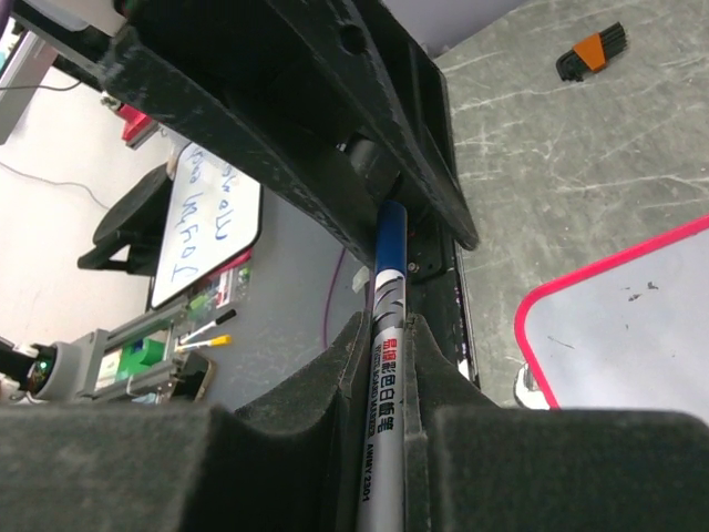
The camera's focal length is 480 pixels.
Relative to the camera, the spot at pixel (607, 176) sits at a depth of 44.5 cm.
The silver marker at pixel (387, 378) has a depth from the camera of 11.5 cm.
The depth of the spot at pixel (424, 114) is 18.6 cm.
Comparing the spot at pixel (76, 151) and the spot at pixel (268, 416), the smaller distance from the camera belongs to the spot at pixel (268, 416).
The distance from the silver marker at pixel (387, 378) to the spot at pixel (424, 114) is 11.3 cm.
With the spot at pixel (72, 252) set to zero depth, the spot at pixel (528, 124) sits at -197.1 cm.
